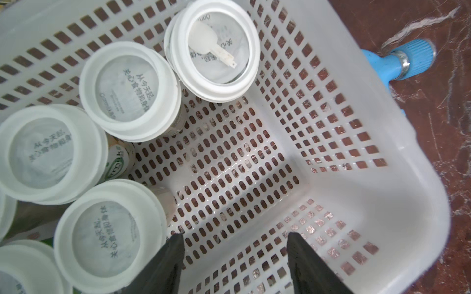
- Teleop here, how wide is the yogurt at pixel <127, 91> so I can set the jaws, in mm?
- 68 millimeters.
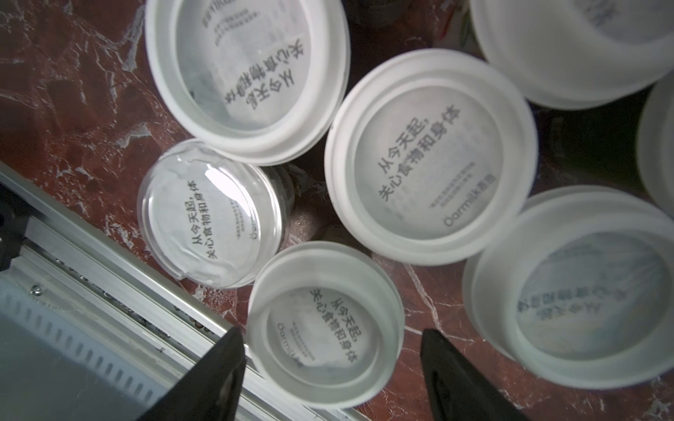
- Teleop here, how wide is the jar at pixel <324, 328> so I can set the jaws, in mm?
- 68 millimeters.
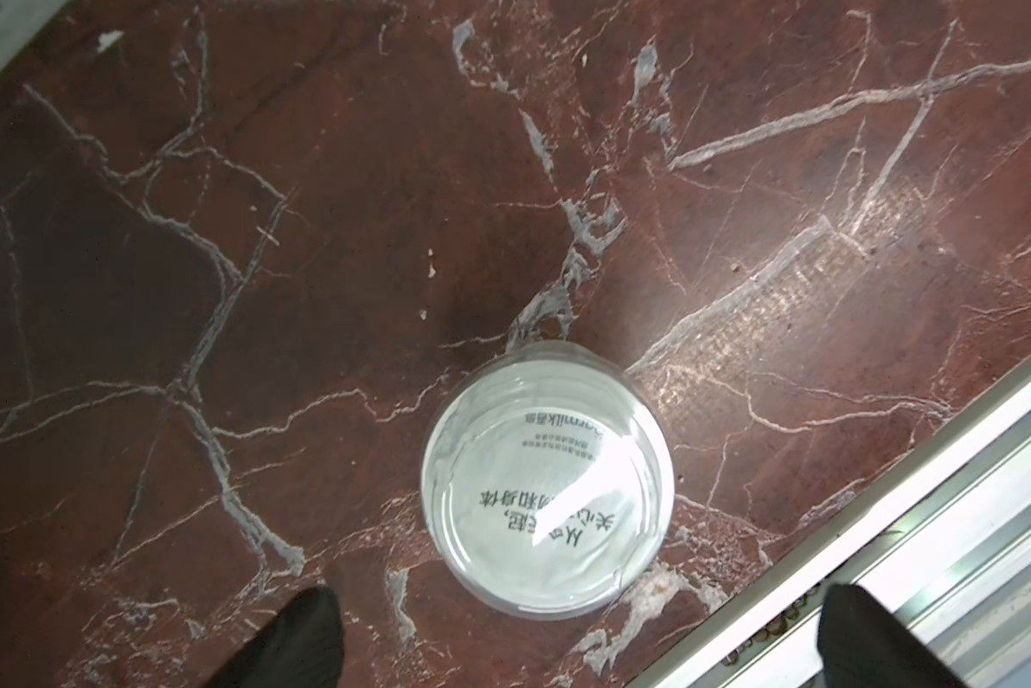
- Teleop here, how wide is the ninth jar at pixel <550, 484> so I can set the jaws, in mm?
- 71 millimeters.
